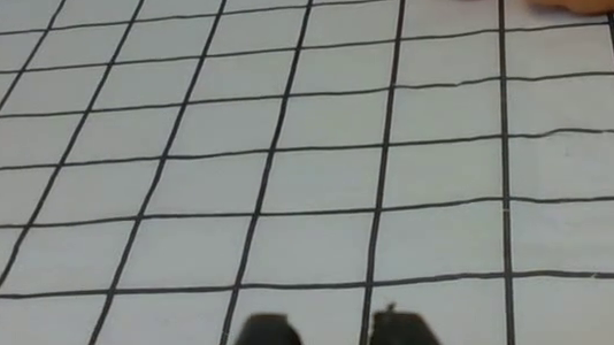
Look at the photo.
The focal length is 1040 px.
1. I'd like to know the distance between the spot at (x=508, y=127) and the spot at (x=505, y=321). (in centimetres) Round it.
Around 10 centimeters.
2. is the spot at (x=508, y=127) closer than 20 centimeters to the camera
no
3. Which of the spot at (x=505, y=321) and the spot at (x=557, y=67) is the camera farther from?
It would be the spot at (x=557, y=67).
